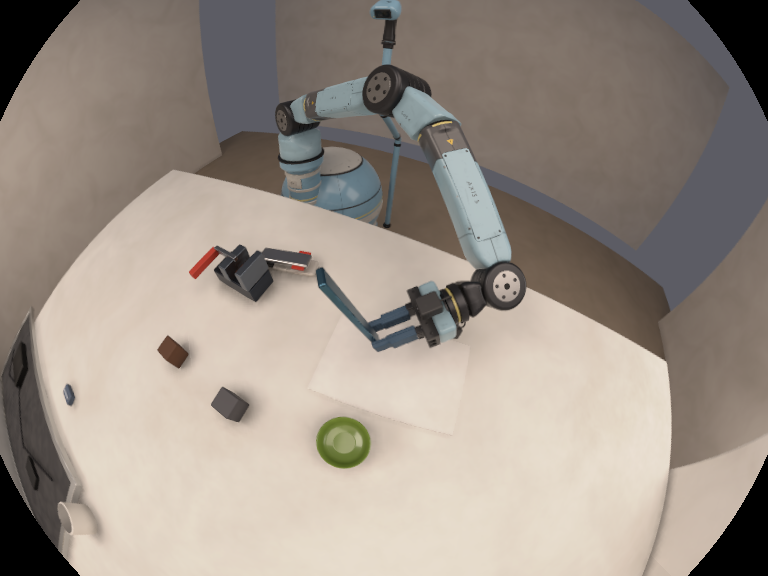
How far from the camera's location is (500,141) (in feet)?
8.080

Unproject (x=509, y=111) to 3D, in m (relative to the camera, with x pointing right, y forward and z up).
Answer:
(1.432, 2.132, 2.013)

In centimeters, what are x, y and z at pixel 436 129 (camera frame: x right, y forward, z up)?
(8.8, 36.0, 26.6)

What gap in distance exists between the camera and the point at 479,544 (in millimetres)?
296

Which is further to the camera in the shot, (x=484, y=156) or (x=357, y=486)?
(x=484, y=156)

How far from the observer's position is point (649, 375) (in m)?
0.526

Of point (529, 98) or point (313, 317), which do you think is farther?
point (529, 98)

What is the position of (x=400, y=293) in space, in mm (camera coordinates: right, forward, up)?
(43, 651, -14)

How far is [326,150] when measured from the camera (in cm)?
103.2

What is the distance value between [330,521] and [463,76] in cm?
345.7

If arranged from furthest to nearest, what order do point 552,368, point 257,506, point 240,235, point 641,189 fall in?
point 641,189
point 240,235
point 552,368
point 257,506

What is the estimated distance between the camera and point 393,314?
41.4cm

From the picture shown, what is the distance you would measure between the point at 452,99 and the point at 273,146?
2.333 m

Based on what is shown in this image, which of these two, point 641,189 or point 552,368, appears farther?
point 641,189

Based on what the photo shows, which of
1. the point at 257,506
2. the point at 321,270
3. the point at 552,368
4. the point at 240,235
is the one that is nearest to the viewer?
the point at 321,270

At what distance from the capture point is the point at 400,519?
0.338 metres

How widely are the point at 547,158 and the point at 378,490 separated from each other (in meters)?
3.392

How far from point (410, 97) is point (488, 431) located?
2.266ft

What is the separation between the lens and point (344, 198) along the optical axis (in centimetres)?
101.9

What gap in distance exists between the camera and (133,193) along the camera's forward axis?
1.635 meters

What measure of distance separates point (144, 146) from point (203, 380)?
294.9 cm

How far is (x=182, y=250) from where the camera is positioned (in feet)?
2.213

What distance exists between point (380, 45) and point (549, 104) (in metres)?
2.084
